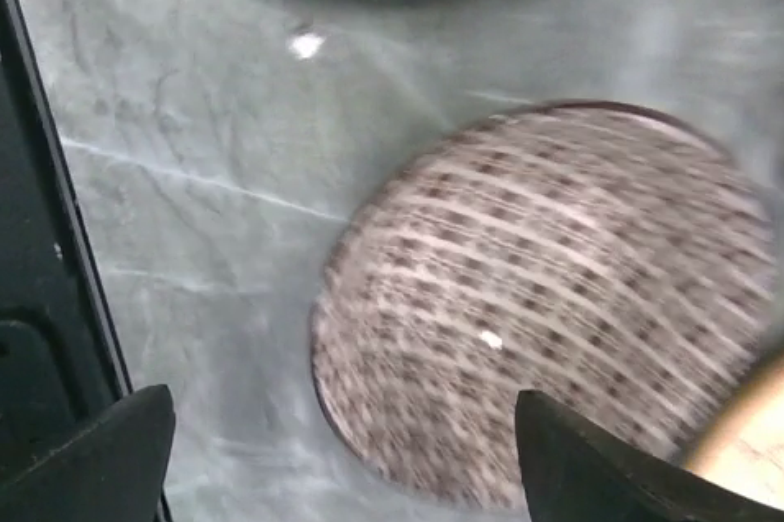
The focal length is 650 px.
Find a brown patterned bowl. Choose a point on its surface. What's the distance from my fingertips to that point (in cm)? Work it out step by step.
Where the fingertips would meet: at (340, 402), depth ≈ 14.9 cm
Brown patterned bowl: at (571, 251), depth ≈ 20.0 cm
Forward = object depth - fingertip depth = 20.0 - 14.9 = 5.1 cm
Right of the fingertips ≈ 7.0 cm
Down from the fingertips ≈ -4.0 cm
Distance = √(forward² + right² + down²) = √(5.1² + 7.0² + (-4.0)²) = 9.5 cm
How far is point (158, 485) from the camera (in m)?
0.14
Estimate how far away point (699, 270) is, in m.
0.18
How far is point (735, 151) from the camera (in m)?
0.21
